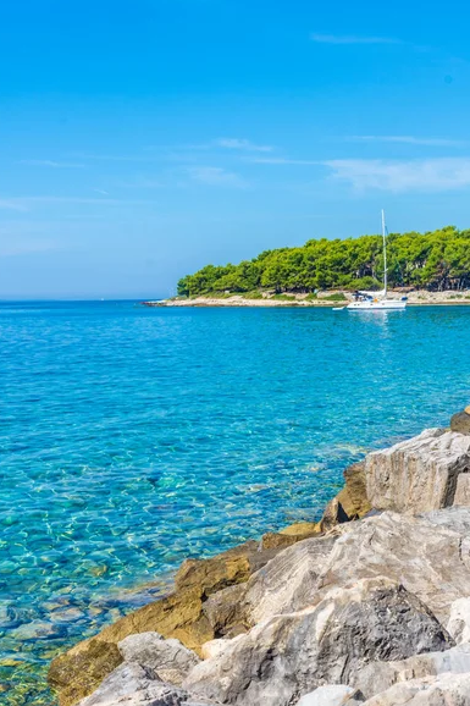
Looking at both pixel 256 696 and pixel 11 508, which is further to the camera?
pixel 11 508

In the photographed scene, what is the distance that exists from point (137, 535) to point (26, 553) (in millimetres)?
2126

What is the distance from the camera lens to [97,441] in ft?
69.7

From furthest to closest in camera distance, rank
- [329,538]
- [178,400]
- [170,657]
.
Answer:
[178,400]
[329,538]
[170,657]

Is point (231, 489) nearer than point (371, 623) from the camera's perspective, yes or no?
No

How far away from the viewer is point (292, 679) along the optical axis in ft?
18.5

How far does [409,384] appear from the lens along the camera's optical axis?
32.8 meters

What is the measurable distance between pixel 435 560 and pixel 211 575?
12.3 feet

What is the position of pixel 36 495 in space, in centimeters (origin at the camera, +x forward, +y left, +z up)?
(1580, 469, -335)

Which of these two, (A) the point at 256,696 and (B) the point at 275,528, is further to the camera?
(B) the point at 275,528

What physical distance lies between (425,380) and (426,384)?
4.34ft

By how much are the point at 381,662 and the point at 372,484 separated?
26.5ft

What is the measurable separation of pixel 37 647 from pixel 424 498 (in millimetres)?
6739

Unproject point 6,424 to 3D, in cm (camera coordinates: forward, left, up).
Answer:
(2452, 835, -261)

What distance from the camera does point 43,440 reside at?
21578 millimetres

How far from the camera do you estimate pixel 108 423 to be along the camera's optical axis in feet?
79.8

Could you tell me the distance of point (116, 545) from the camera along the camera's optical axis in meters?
12.8

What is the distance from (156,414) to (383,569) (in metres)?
19.2

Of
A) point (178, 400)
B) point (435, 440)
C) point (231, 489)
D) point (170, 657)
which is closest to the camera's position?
point (170, 657)

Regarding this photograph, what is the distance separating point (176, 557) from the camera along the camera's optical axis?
40.4ft

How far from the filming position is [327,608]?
19.2 ft

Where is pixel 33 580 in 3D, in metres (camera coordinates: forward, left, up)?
(11.38, 3.41, -3.86)

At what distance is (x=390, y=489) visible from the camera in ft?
41.7
